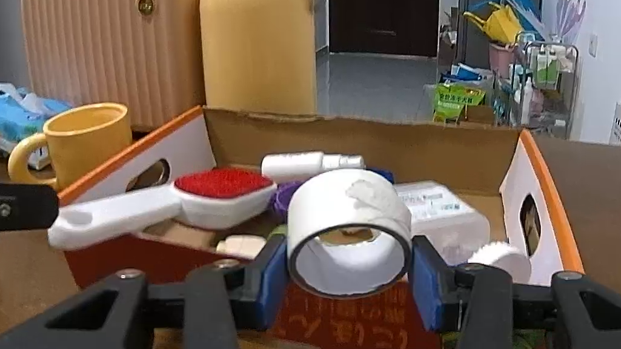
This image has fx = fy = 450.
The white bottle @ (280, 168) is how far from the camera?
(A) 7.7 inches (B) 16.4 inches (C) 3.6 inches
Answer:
B
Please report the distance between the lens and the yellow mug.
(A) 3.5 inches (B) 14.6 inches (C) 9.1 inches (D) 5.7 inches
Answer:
B
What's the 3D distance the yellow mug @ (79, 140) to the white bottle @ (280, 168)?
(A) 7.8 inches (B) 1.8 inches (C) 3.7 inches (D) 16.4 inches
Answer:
A
